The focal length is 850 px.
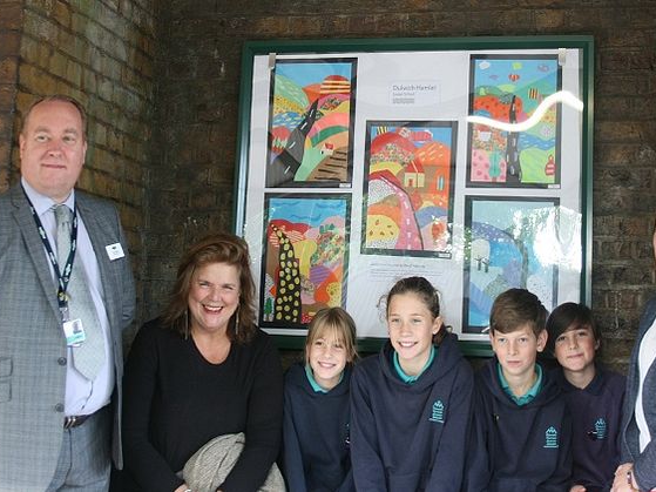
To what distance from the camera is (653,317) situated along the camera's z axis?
293cm

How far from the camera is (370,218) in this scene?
3.95 meters

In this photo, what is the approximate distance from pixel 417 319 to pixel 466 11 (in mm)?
1626

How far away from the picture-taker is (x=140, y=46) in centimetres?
419

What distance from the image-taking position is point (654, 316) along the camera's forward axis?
292 centimetres

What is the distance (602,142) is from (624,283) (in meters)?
0.65

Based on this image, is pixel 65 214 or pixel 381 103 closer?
pixel 65 214

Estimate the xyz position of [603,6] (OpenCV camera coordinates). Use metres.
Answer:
(1.28, -1.11, 3.91)

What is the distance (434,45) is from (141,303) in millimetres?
1893

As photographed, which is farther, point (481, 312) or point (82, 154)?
point (481, 312)

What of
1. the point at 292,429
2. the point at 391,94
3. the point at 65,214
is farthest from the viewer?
the point at 391,94

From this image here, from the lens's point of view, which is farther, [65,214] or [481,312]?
[481,312]

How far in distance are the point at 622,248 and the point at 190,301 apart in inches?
76.2

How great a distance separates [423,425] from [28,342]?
1.46m

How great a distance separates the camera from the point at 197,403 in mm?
3186

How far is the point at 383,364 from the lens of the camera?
331cm

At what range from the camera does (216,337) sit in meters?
3.33

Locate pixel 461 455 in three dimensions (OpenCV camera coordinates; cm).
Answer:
(50, 78, 315)

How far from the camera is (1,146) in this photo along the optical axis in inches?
125

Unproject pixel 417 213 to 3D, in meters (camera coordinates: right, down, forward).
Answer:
(0.41, -0.15, 3.90)

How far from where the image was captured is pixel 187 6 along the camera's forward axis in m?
4.35

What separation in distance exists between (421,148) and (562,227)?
0.73 meters

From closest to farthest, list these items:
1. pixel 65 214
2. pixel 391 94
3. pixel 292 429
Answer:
pixel 65 214 < pixel 292 429 < pixel 391 94
